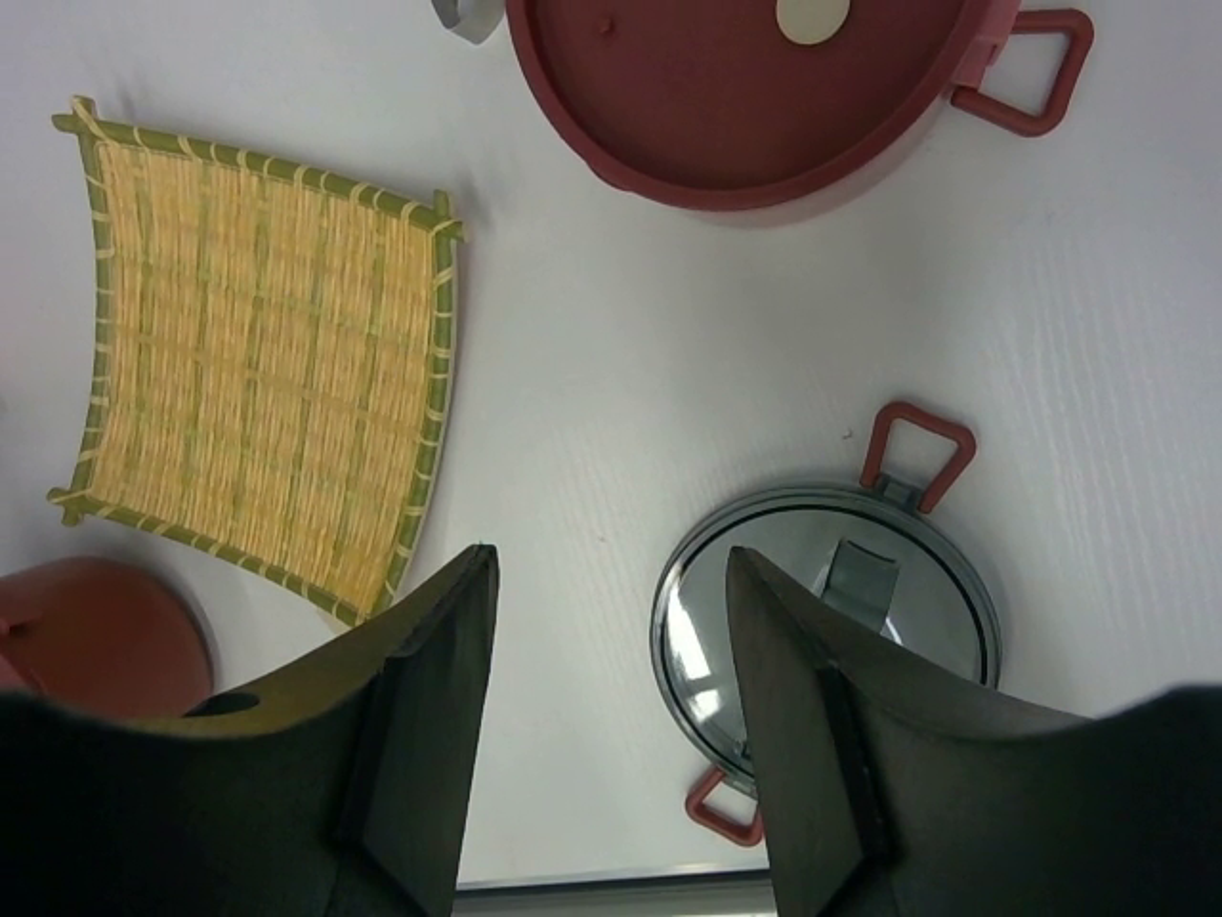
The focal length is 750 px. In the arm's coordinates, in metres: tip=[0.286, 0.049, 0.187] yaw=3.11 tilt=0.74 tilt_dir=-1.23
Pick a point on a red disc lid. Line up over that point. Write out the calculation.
Red disc lid: pixel (684, 100)
Going straight down, the gripper lands at: (749, 437)
Offset right in the picture ≈ -0.012 m
Offset up in the picture ≈ 0.117 m
Picture right, in the arm's axes = (cos(yaw), sin(yaw)) = (cos(3.11), sin(3.11)) = (-1.000, 0.032)
Picture up, in the arm's axes = (-sin(yaw), cos(yaw)) = (-0.032, -1.000)
Move = offset right × picture right + offset up × picture up = -0.012 × (-1.000, 0.032) + 0.117 × (-0.032, -1.000) = (0.008, -0.117) m
New position = tip + move = (0.286, 0.049) + (0.008, -0.117) = (0.294, -0.068) m
Distance to move = √(0.008² + (-0.117)²) = 0.117 m
Lined up already (within 0.02 m)? 0.117 ≥ 0.02, so no
